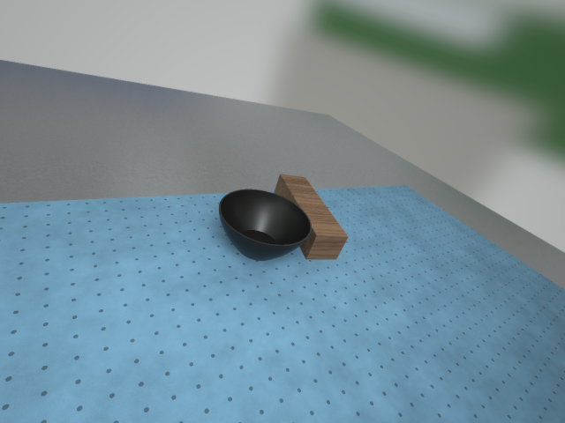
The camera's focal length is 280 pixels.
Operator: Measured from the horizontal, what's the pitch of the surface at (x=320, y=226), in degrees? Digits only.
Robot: 0
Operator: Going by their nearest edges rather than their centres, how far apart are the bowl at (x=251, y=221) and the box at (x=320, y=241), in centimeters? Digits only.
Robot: 0.8
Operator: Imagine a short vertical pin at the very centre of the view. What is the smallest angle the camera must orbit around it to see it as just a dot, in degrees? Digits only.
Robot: 59
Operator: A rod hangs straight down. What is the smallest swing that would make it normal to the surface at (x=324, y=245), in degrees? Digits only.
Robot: 90
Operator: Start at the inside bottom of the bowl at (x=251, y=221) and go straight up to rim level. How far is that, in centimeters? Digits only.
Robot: 6.6
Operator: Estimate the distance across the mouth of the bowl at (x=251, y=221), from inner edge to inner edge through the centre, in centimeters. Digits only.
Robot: 15.2
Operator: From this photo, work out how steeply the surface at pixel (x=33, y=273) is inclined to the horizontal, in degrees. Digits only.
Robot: 0
